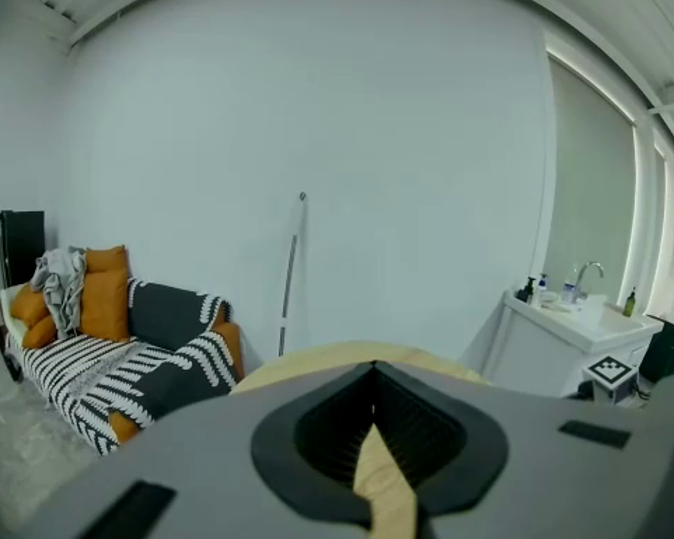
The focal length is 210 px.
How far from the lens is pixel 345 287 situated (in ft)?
2.993

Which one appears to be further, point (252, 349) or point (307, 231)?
point (252, 349)

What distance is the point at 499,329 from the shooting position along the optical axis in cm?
85.8

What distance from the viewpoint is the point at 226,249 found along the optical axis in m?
0.933

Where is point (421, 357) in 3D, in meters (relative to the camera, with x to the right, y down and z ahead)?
(0.227, 0.250, 0.534)

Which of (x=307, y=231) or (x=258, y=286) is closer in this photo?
(x=307, y=231)

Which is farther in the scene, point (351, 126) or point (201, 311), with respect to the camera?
point (201, 311)

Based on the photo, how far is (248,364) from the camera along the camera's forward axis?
41.64 inches

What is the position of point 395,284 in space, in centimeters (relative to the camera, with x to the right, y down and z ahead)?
(25.3, 6.9, 88.9)

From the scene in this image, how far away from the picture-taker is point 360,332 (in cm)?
95.2

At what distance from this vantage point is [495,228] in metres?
0.790

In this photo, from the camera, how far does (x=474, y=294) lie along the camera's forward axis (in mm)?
866

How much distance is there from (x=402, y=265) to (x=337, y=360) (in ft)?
1.681

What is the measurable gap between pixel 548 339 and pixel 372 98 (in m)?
1.238

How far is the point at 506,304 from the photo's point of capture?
0.830 m

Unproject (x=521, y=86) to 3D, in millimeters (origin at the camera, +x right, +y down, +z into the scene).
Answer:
(910, -962, 605)

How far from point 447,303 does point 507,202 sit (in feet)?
1.856

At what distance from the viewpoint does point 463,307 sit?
88.5 centimetres

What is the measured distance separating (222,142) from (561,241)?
1.844 metres

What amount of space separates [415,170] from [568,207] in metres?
0.994

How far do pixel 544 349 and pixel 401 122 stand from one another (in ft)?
3.677
